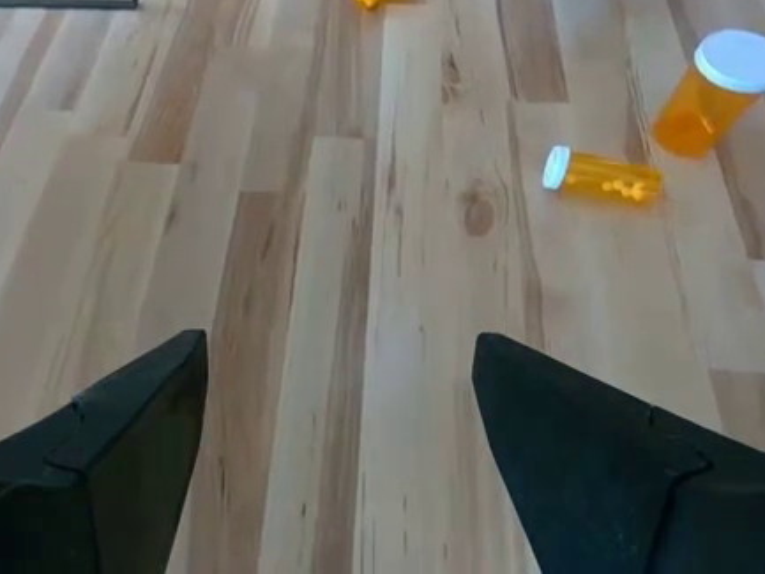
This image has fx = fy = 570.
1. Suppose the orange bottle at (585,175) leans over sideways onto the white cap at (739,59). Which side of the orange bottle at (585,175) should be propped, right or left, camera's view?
right
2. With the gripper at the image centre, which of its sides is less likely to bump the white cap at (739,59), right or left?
left
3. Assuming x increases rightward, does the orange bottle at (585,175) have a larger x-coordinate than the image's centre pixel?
yes
